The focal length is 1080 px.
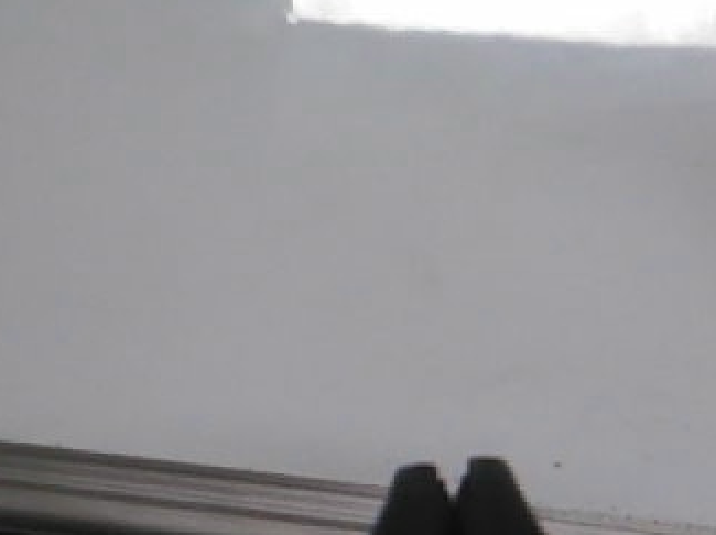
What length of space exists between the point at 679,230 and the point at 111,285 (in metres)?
0.153

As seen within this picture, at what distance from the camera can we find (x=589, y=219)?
29.0 centimetres

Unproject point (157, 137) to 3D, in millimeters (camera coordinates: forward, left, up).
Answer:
(304, 55, 36)

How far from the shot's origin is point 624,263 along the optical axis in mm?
287

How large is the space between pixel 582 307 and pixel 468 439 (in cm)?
4.7

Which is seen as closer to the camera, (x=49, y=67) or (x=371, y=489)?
(x=371, y=489)

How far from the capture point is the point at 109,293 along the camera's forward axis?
29.3cm

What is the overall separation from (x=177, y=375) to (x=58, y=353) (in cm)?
3.2

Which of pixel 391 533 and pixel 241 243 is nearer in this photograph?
pixel 391 533

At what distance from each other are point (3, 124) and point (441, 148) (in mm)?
121

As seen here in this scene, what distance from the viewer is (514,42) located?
30.6 cm

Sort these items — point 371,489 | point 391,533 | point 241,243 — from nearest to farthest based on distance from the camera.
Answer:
1. point 391,533
2. point 371,489
3. point 241,243

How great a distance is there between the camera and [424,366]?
282 mm

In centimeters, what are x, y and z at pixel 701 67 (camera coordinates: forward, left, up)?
(30.1, -9.8, 5.7)

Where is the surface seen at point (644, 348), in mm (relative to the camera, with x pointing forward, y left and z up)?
(280, -76, -22)

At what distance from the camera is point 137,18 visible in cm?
31.4

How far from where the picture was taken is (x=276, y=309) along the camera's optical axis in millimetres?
289

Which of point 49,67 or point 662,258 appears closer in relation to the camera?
point 662,258

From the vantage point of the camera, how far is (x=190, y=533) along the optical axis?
271 mm

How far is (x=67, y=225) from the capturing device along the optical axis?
299 mm

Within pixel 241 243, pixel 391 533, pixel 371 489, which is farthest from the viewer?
pixel 241 243

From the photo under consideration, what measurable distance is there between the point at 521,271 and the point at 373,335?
0.142 ft

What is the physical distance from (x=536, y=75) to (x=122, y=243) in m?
0.123
